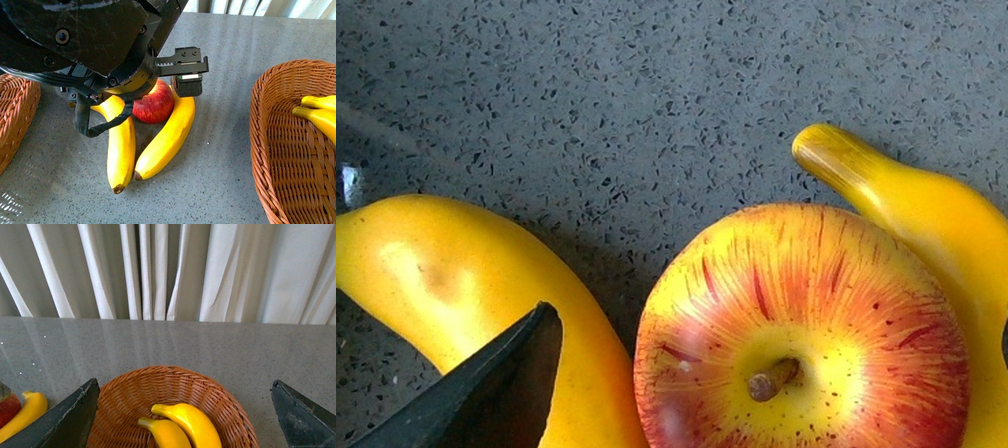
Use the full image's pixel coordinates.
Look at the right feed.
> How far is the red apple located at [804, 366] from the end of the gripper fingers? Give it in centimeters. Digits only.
1.5
